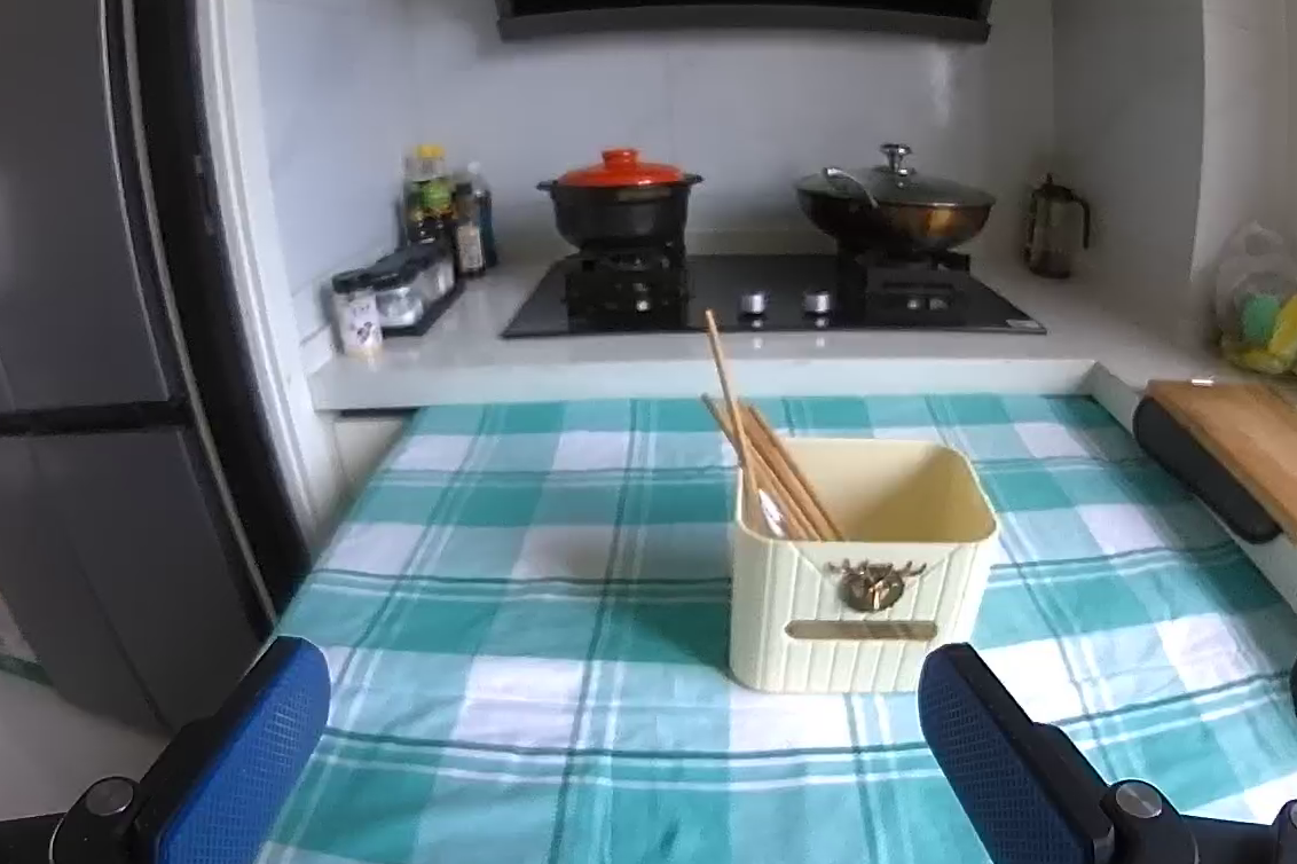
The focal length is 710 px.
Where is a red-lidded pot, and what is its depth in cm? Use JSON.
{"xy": [628, 201], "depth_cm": 96.9}
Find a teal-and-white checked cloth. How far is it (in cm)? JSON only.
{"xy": [545, 847], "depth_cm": 34.9}
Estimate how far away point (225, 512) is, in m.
0.912
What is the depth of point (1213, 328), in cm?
78.8
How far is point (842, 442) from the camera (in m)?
0.489
